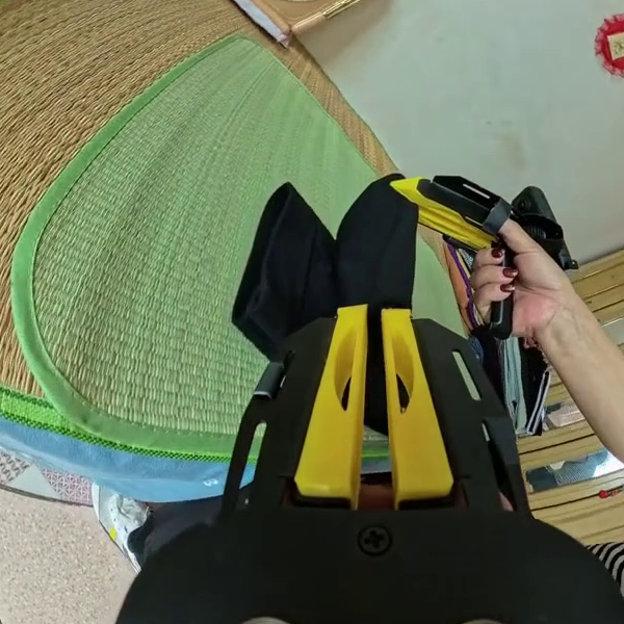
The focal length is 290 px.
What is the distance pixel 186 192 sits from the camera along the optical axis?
0.928 ft

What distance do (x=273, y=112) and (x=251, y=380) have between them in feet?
1.54

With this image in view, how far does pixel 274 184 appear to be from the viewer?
40.3 cm

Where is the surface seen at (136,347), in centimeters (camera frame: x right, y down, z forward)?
(-13.1, 2.5, 19.9)

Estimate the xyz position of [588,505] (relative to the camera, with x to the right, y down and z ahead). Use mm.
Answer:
(1589, 1204, 973)

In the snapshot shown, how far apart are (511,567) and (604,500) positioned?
84.77 inches

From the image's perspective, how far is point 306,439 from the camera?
7.3 centimetres

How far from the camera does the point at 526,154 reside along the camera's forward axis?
945 millimetres

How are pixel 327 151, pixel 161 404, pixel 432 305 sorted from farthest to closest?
pixel 432 305
pixel 327 151
pixel 161 404

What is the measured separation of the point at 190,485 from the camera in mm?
229

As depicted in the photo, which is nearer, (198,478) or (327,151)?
(198,478)

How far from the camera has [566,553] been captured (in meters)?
0.03

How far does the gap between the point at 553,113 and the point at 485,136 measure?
1.063ft

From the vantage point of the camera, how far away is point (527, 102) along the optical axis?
74.6 cm

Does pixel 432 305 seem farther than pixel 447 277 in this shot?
No

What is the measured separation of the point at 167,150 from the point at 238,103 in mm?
203

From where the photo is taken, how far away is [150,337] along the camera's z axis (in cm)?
21.1

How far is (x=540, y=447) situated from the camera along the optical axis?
1.34 metres

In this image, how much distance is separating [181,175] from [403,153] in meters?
1.08

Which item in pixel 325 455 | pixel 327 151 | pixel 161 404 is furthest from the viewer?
pixel 327 151

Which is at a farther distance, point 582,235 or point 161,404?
point 582,235

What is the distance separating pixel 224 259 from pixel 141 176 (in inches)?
4.65

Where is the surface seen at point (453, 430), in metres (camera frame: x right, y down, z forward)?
(0.036, 0.031, 0.067)
